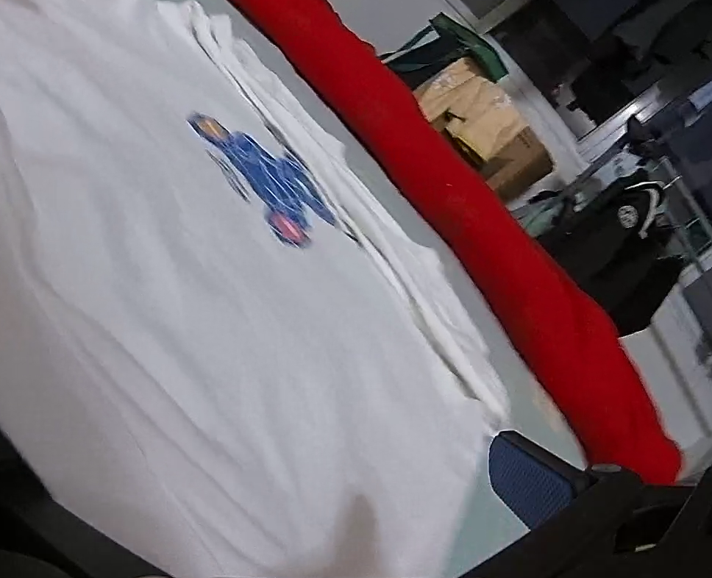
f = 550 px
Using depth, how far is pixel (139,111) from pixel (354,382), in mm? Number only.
178

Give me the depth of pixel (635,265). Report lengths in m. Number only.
1.81

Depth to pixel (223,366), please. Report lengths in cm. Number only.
19

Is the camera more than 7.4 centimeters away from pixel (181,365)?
Yep

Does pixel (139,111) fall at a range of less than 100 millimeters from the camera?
Nope

